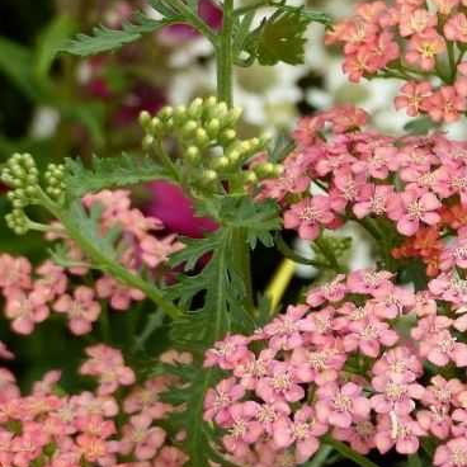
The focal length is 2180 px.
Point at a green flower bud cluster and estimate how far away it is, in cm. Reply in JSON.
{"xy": [207, 142], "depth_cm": 33.9}
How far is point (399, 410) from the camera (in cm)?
31.6
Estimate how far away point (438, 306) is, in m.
0.339
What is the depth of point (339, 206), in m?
0.352
